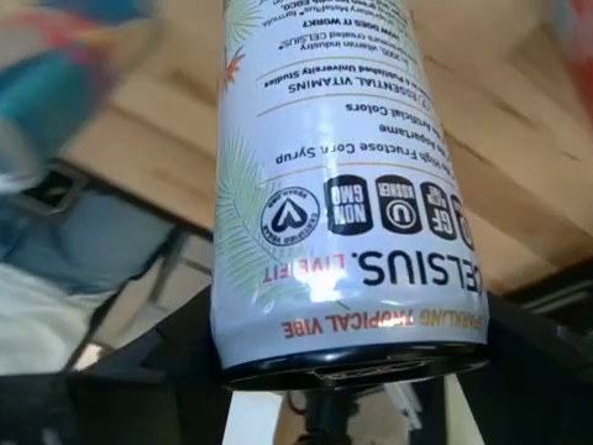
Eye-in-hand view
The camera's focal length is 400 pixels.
Right now, the tall white can seen at column 335, row 186 is 1.8 inches from the gripper tips.
